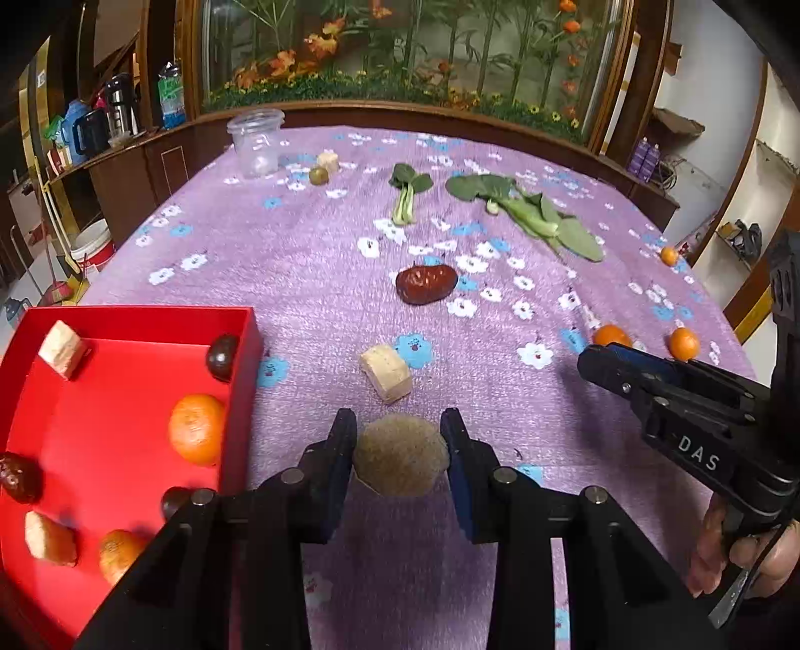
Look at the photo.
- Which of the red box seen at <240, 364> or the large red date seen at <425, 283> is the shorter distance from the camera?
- the red box
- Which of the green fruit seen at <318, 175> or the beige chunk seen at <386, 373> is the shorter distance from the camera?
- the beige chunk
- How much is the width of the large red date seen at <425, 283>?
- about 26 millimeters
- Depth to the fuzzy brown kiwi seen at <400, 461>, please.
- about 99 millimeters
